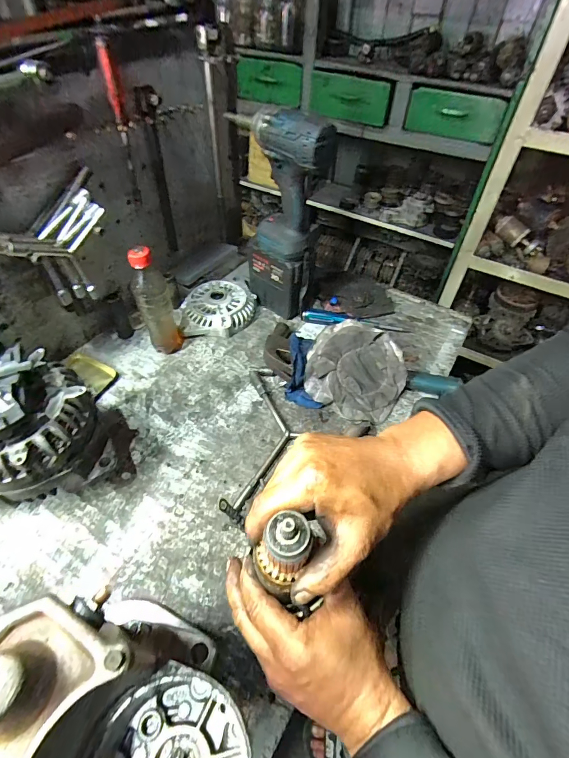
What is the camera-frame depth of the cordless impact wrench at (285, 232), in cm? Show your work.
Edges: (266, 107), (295, 317)
Actual size across the line of sight ≈ 35.8 cm
Size in pixels = √((295 - 266)² + (317 - 107)²) = 212 px
Focal length ≈ 370 px
Distance = focal length · actual size / size in pixels = 370 · 35.8 / 212 = 62.5 cm
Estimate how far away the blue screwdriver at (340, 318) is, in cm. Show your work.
Edges: (302, 314), (410, 331)
Actual size across the line of sight ≈ 21.0 cm
Size in pixels = √((410 - 302)² + (331 - 314)²) = 109 px
Distance = focal length · actual size / size in pixels = 370 · 21.0 / 109 = 71.3 cm
